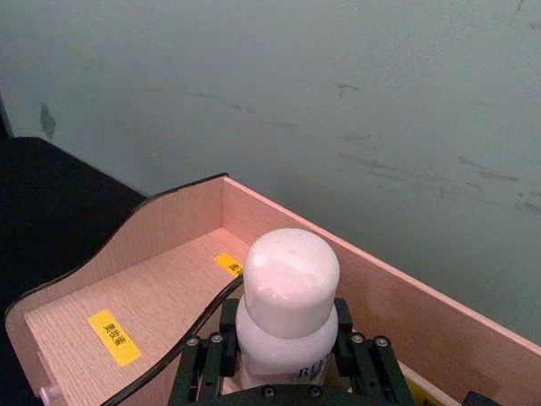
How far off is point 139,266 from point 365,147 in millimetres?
214

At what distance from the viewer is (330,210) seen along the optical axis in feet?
1.158

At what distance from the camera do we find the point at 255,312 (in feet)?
0.426

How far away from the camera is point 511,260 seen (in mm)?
268

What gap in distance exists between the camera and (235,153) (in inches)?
15.99

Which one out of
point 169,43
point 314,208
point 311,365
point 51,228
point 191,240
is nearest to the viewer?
point 311,365

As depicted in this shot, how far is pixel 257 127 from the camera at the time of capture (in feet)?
1.217

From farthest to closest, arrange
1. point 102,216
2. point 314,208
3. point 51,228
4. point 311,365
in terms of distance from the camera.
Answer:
point 102,216
point 51,228
point 314,208
point 311,365

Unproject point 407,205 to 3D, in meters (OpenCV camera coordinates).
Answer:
(0.117, 0.002, 0.303)

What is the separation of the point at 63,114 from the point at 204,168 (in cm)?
36.7

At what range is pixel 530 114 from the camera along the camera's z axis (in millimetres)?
227

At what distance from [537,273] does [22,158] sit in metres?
0.764

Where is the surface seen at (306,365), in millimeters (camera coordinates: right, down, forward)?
(13, 60, 131)

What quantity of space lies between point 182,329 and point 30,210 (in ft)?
1.280

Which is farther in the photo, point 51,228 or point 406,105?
point 51,228

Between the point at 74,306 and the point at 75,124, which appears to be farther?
the point at 75,124

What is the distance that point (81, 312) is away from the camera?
0.793ft

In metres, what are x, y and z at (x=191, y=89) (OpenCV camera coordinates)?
(-0.092, -0.132, 0.410)

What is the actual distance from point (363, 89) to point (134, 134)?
1.184 feet

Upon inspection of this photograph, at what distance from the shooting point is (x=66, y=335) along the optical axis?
22.5cm

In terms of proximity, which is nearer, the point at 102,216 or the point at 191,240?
the point at 191,240

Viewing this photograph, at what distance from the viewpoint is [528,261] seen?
26.1cm

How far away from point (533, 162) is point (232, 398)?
9.65 inches
